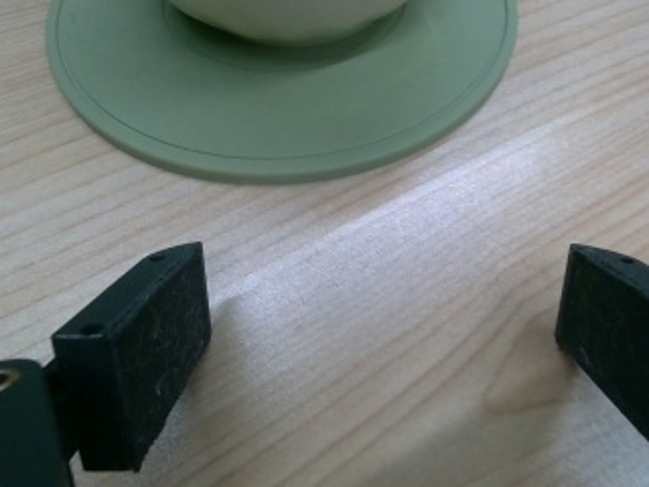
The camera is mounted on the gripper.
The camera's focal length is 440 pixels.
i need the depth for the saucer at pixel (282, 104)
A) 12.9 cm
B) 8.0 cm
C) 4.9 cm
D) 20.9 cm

A

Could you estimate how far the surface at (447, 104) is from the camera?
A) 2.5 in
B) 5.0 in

B

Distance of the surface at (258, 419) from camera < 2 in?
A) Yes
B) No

B

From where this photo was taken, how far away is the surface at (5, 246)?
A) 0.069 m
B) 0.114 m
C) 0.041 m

B

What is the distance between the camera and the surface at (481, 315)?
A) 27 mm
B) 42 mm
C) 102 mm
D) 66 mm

C

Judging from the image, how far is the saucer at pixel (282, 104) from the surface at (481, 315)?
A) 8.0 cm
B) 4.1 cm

A

